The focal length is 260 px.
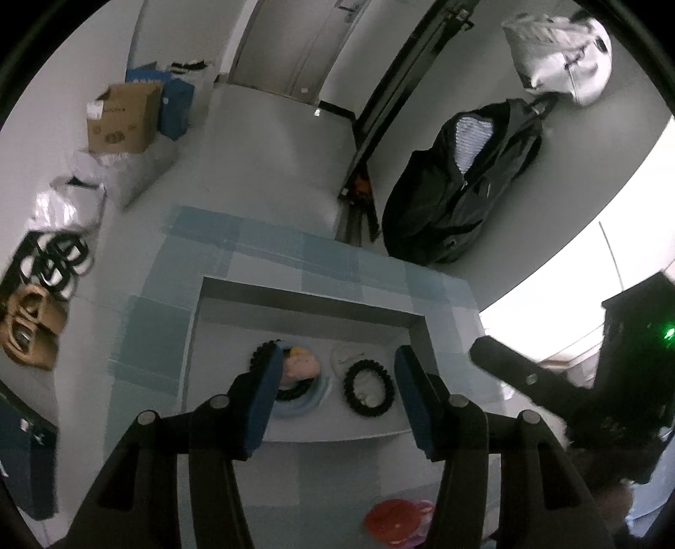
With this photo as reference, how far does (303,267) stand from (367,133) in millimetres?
1750

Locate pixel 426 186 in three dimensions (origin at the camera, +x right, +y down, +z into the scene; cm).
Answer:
(18.2, -20.9, 48.1)

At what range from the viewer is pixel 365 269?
1.034 feet

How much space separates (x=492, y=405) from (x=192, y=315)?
346mm

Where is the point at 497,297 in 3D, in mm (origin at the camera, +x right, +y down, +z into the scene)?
(323, 19, 453)

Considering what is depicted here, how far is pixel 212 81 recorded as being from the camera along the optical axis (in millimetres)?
948

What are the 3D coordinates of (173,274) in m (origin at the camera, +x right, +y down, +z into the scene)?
(-0.147, -0.012, 0.200)

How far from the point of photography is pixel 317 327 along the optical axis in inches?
8.42

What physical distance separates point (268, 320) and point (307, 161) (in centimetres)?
126.4

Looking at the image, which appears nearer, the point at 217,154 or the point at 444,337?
the point at 444,337

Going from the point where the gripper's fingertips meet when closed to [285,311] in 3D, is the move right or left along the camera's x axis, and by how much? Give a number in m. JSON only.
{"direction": "left", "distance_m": 0.038}

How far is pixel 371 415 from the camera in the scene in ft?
0.663

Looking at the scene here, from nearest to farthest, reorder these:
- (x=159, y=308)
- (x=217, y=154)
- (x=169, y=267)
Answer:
(x=159, y=308) < (x=169, y=267) < (x=217, y=154)

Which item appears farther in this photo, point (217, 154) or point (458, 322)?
point (217, 154)

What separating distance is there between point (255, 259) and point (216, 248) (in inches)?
1.64

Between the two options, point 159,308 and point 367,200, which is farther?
point 367,200

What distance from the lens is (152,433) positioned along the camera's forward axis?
5.7 cm

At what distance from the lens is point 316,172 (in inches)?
48.05

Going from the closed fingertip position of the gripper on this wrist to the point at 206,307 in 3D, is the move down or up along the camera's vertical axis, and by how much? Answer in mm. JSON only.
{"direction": "up", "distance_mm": 21}

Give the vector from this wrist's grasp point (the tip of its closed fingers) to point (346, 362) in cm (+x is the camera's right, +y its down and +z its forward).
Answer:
(0.9, 3.2, 9.6)

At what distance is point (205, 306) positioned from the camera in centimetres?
17.3

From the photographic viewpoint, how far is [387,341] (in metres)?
0.245

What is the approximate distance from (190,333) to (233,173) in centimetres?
104.4

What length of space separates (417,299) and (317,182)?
3.305 feet

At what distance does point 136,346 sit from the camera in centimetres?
15.2

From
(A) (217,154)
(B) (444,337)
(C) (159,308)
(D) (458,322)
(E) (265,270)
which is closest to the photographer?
(C) (159,308)

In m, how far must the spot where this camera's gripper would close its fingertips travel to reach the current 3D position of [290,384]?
0.079
